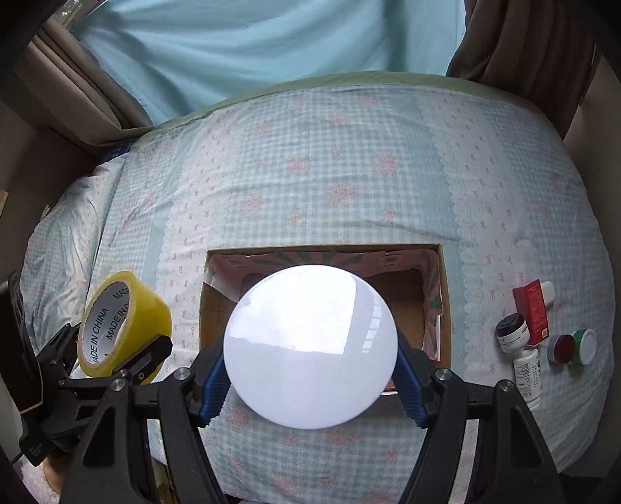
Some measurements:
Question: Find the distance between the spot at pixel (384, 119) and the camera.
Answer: The spot at pixel (384, 119) sits about 0.425 m away.

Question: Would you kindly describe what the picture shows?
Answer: Black and blue gripper jaws hold a glossy white disc over an open box, with a yellow roll of tape on the left and several small containers on the right.

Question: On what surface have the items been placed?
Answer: A bed with a patterned cover

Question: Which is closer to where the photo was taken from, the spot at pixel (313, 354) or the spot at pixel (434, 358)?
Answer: The spot at pixel (313, 354) is nearer the lens.

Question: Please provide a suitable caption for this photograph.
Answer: A gripper holds a round white object above an open cardboard box.

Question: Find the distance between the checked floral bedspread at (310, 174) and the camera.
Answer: Close to 0.427 m.

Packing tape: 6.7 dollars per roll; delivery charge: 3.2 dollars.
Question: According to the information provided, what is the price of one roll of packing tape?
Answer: 6.7 dollars

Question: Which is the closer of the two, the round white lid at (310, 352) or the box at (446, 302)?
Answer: It looks like the round white lid is nearer.

